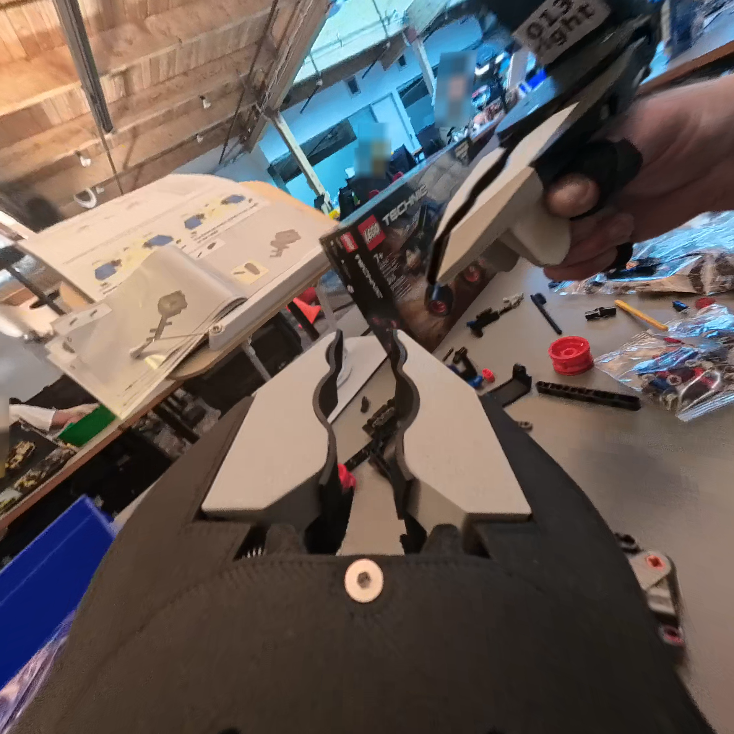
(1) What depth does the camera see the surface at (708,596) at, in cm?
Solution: 13.9
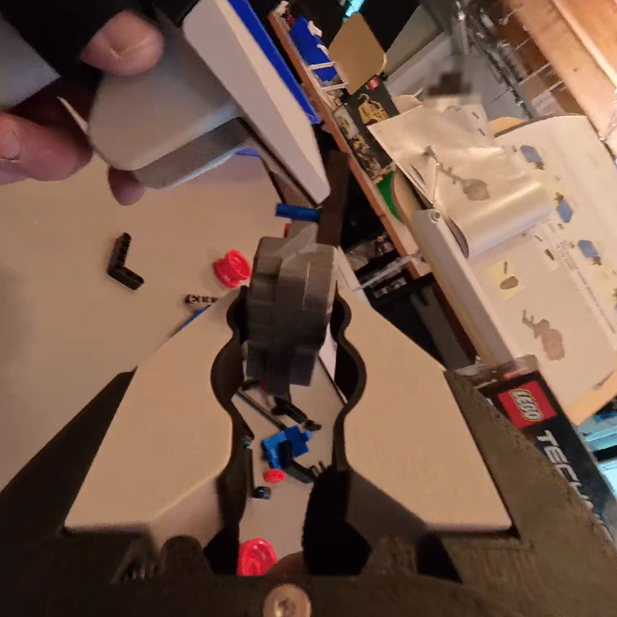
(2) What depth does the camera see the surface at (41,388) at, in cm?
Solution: 19.1
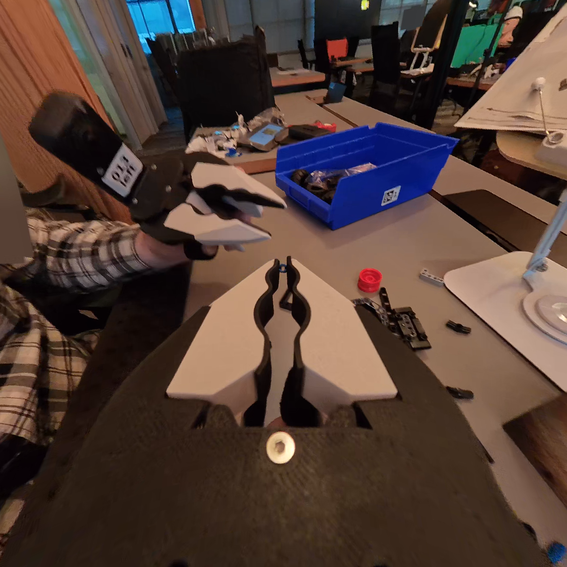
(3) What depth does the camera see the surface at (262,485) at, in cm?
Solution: 4.4
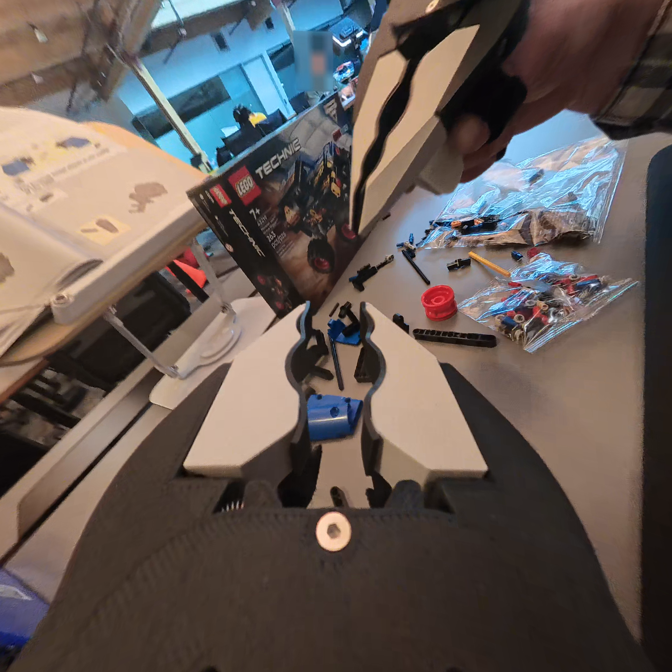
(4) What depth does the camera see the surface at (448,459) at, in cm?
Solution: 6.5
